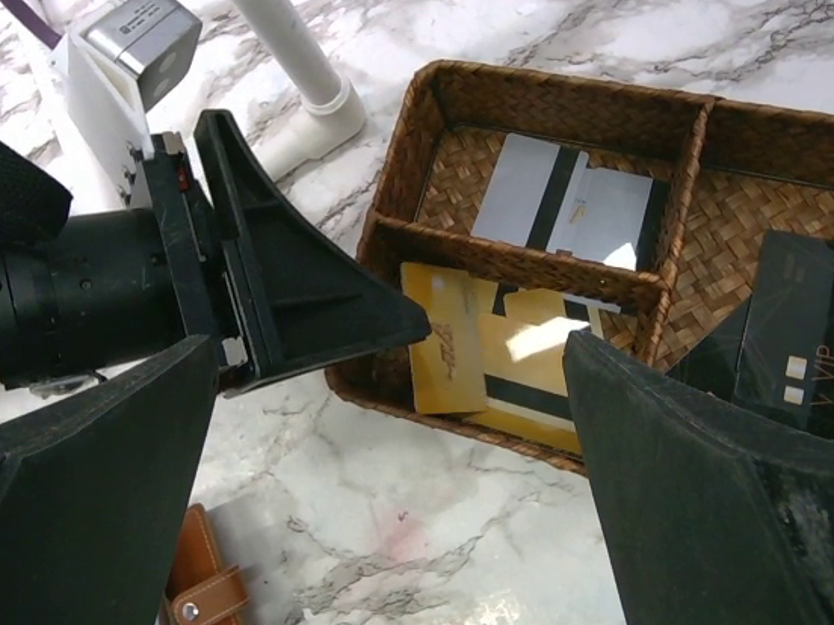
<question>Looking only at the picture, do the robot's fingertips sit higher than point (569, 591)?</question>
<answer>Yes.</answer>
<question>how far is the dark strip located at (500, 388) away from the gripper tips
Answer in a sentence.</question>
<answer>From the end effector fingertips to the dark strip located at (500, 388) it is 21cm.</answer>
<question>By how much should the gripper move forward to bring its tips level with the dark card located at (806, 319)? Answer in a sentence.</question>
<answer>The axial distance from the jaws to the dark card located at (806, 319) is 10cm.</answer>
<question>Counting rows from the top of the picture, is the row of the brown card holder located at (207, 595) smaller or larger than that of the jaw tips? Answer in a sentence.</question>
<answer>The row number is larger for the brown card holder located at (207, 595).</answer>
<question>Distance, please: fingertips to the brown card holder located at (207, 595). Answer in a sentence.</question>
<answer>Right now, the brown card holder is 26cm from the gripper tips.</answer>
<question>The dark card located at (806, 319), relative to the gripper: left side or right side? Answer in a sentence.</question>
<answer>The dark card located at (806, 319) lies to the gripper's right.</answer>
